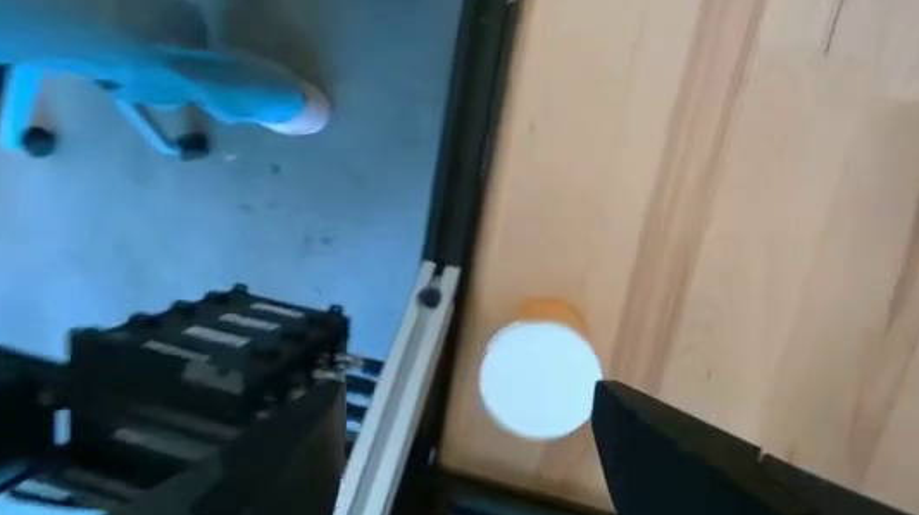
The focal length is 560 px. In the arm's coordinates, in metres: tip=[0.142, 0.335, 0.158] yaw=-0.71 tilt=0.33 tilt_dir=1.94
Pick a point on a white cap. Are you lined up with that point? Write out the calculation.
White cap: pixel (542, 376)
Going straight down, the gripper lands at: (551, 276)
Offset right in the picture ≈ 0.004 m
Offset up in the picture ≈ -0.027 m
Picture right, in the arm's axes = (cos(yaw), sin(yaw)) = (cos(-0.71), sin(-0.71)) = (0.758, -0.652)
Picture up, in the arm's axes = (-sin(yaw), cos(yaw)) = (0.652, 0.758)
Move = offset right × picture right + offset up × picture up = 0.004 × (0.758, -0.652) + (-0.027) × (0.652, 0.758) = (-0.015, -0.023) m
Goal = tip + move = (0.142, 0.335) + (-0.015, -0.023) = (0.127, 0.312) m
Distance to move = √((-0.015)² + (-0.023)²) = 0.027 m
Lined up (within 0.02 m)? 0.027 ≥ 0.02, so no
